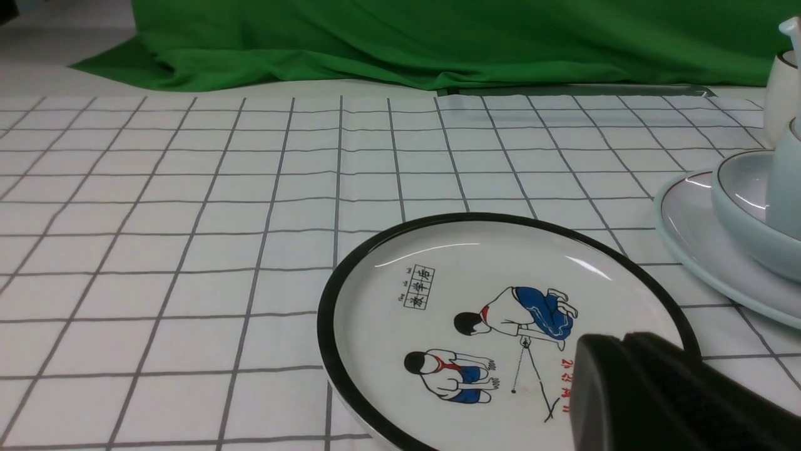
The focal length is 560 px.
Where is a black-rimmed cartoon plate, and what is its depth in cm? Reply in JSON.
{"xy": [465, 296], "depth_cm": 32.3}
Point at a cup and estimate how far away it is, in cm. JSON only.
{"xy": [783, 82], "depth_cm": 47.3}
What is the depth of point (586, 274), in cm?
33.5
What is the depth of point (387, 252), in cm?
33.8
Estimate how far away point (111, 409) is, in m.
0.26
